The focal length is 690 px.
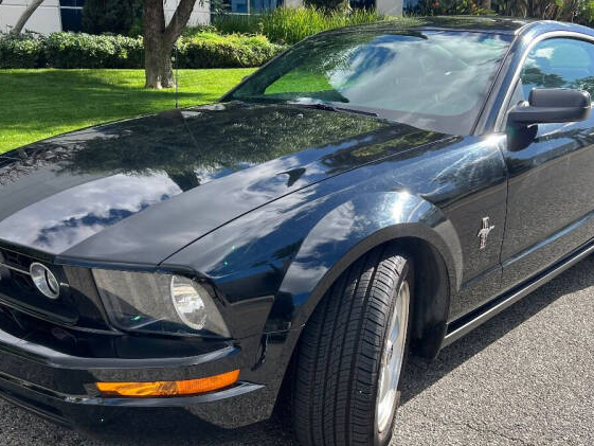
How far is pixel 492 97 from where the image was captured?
2.96 metres

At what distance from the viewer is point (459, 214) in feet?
8.43

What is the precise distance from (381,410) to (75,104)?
322 inches

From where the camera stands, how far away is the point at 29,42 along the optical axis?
43.9 feet

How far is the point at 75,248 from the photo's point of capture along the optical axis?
76.9 inches

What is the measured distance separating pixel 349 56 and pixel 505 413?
187cm

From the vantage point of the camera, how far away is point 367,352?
6.90ft

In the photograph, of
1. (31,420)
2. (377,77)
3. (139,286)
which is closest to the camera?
(139,286)

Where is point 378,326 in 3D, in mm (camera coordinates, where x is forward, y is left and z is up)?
(2129, -252, -321)

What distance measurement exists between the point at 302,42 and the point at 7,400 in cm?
268

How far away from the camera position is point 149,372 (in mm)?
1863

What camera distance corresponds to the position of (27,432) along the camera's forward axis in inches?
98.3

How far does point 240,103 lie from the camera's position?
3547 mm

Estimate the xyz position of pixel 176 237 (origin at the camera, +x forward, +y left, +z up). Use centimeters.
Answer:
(196, 34, -4)

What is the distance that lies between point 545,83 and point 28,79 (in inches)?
403

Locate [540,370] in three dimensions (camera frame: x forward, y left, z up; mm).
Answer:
(3080, -1094, -661)

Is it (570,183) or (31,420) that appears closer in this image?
(31,420)

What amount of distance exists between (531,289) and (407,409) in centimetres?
94

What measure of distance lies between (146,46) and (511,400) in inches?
388

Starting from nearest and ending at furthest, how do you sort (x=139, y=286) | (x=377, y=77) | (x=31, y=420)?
(x=139, y=286), (x=31, y=420), (x=377, y=77)

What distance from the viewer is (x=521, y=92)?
3.11 meters

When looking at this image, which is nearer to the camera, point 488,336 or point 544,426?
point 544,426

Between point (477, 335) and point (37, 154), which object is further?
point (477, 335)
